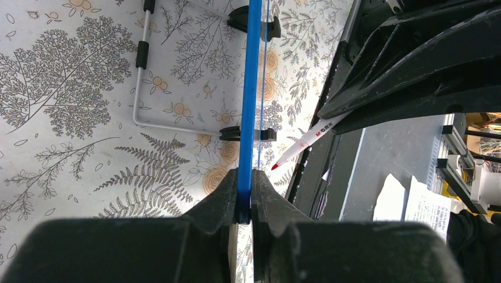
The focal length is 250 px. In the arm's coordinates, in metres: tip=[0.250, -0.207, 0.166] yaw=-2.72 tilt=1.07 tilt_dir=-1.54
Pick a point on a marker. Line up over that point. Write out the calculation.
Marker: at (324, 125)
Going straight down, the gripper lands at: (167, 169)
Offset right in the picture ≈ 0.071 m
Offset up in the picture ≈ 0.036 m
Picture right, in the arm's axes = (cos(yaw), sin(yaw)) = (cos(-2.72), sin(-2.72)) = (-0.912, -0.409)
Picture up, in the arm's axes = (-sin(yaw), cos(yaw)) = (0.409, -0.912)
Move = offset right × picture right + offset up × picture up = 0.071 × (-0.912, -0.409) + 0.036 × (0.409, -0.912) = (-0.050, -0.062) m
New position = tip + move = (0.250, -0.207) + (-0.050, -0.062) = (0.200, -0.269) m
Length of the move = √((-0.050)² + (-0.062)²) = 0.080 m
Lined up to begin with (within 0.02 m)? 0.080 ≥ 0.02, so no
